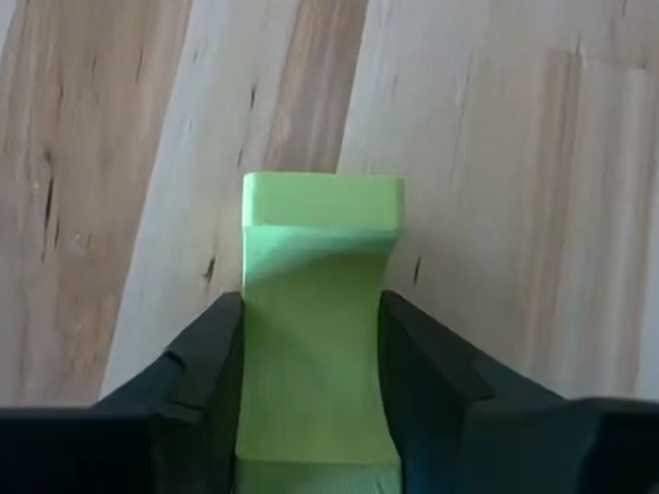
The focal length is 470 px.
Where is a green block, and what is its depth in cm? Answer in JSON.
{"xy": [322, 219], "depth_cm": 9.0}
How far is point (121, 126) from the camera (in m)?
0.117
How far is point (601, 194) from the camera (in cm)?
11.7
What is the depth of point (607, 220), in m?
0.117
